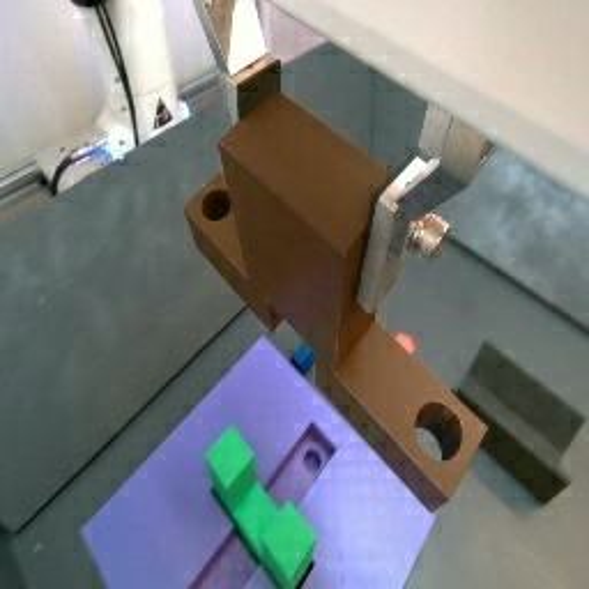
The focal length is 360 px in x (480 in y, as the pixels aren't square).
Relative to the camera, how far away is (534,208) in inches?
21.55

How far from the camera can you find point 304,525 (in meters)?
0.276

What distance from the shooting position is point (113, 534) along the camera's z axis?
319 millimetres

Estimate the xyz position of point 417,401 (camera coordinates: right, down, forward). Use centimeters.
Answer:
(6.3, 3.8, 17.4)

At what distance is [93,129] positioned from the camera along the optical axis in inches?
29.73

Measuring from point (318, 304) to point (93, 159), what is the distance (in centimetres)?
65.8

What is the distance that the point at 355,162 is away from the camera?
13.4cm

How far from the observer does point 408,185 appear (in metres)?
0.109

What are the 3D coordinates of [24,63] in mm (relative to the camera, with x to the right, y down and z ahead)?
(-477, -318, 647)

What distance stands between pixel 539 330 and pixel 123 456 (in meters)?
0.571

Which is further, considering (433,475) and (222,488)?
(222,488)

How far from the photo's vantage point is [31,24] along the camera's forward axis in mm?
632

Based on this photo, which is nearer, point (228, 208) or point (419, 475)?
point (419, 475)

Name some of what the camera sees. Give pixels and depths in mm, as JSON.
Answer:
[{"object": "board", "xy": [185, 495], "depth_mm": 338}]

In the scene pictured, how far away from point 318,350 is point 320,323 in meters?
0.023

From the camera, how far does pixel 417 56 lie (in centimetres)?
6.4

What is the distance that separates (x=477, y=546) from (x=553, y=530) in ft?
0.281
